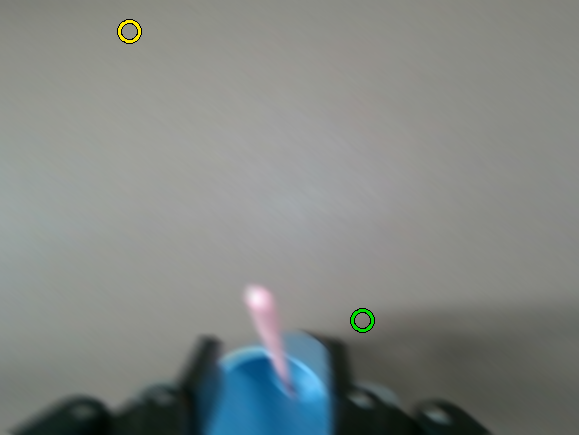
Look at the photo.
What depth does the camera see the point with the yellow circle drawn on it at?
38.9 cm
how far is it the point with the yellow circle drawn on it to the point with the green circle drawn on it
32.7 cm
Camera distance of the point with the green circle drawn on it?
33.9 cm
